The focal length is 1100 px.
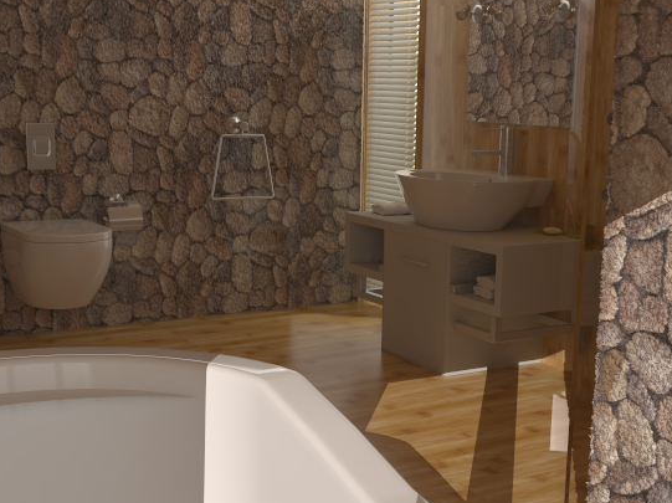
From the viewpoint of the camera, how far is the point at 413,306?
454 cm

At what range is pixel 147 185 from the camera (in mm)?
5169

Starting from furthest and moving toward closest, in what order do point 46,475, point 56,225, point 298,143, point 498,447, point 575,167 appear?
point 298,143 → point 56,225 → point 498,447 → point 575,167 → point 46,475

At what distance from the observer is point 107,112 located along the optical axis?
5.03 meters

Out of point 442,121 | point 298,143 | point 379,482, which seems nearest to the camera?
point 379,482

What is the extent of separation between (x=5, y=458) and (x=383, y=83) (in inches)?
157

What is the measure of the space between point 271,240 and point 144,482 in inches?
147

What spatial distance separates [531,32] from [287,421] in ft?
10.7

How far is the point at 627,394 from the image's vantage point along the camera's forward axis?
2.44 m

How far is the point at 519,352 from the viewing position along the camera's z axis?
455cm

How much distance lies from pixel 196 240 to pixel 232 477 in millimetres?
3629

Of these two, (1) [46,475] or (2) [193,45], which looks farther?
(2) [193,45]

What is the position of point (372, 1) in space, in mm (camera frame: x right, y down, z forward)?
(184, -1247, 5610)

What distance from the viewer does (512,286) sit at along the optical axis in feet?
13.3

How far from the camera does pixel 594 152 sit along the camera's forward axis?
249 centimetres

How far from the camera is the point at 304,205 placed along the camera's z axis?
220 inches

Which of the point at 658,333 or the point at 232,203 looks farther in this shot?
the point at 232,203

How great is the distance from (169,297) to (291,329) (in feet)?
2.02

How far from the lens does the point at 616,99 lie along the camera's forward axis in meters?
2.43

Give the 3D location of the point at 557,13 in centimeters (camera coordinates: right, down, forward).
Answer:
(88, -95, 441)

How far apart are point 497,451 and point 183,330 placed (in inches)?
81.1

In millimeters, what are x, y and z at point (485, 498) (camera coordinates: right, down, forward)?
(421, 699, 3063)
